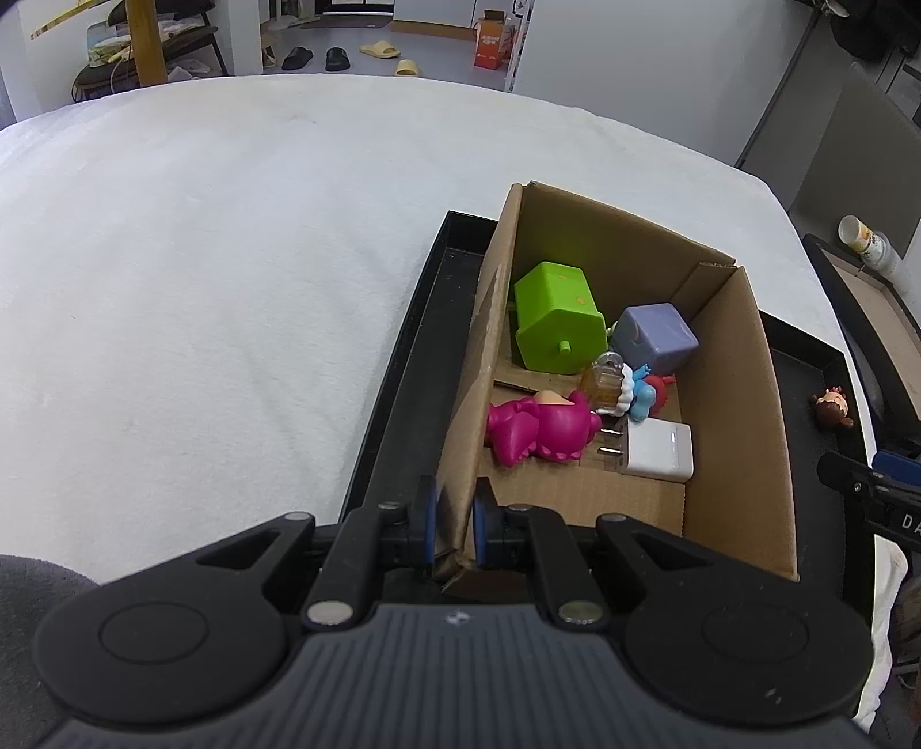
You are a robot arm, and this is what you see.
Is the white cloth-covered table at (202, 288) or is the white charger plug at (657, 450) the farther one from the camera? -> The farther one is the white cloth-covered table.
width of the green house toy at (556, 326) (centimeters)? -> That'd be about 4.6 centimeters.
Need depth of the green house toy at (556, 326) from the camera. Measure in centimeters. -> Its depth is about 21.4 centimeters.
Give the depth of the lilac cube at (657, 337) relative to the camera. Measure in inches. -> It's 8.5 inches away.
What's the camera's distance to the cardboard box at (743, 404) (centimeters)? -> Around 18.2 centimeters.
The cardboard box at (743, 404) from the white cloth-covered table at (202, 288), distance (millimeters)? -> I get 339 millimeters.
